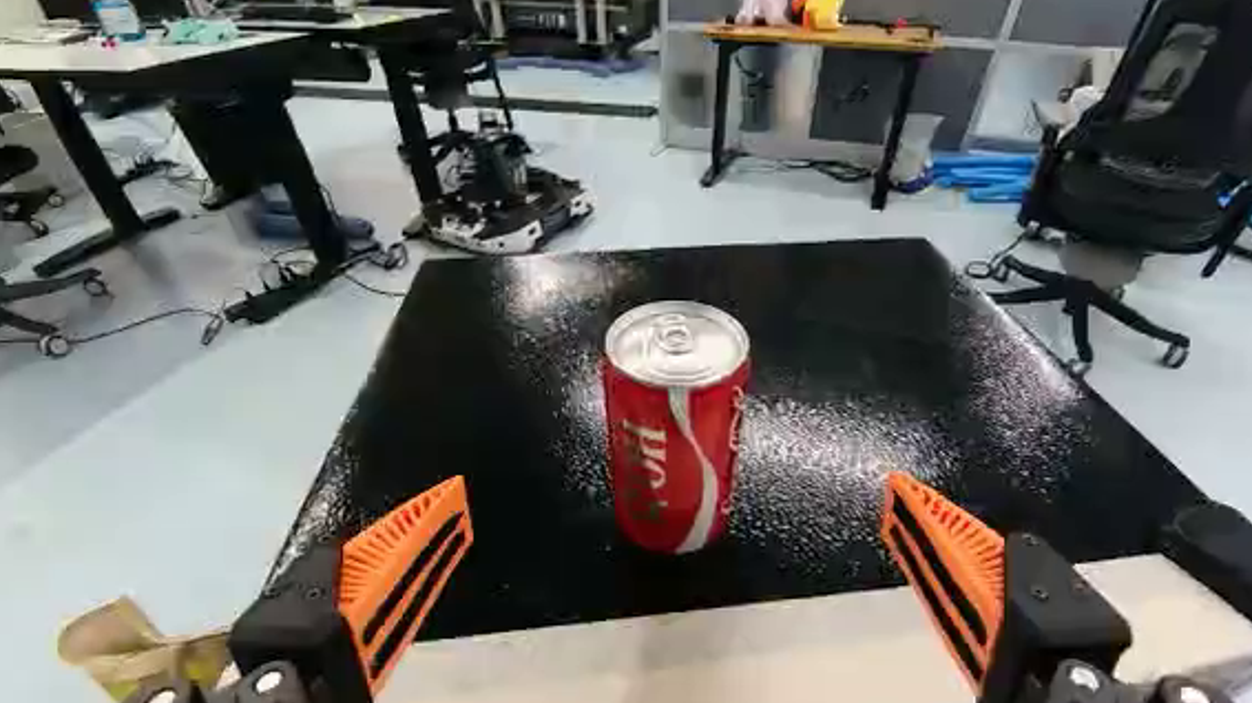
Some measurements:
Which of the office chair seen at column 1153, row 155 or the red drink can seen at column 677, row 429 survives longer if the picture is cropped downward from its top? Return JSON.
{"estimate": "the red drink can"}
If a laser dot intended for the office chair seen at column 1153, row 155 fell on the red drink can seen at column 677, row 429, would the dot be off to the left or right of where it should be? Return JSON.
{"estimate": "left"}
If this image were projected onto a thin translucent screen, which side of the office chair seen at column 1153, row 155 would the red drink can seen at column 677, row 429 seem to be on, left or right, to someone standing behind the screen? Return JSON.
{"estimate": "right"}
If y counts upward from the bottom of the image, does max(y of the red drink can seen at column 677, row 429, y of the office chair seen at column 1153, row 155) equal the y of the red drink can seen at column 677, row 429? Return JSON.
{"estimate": "no"}
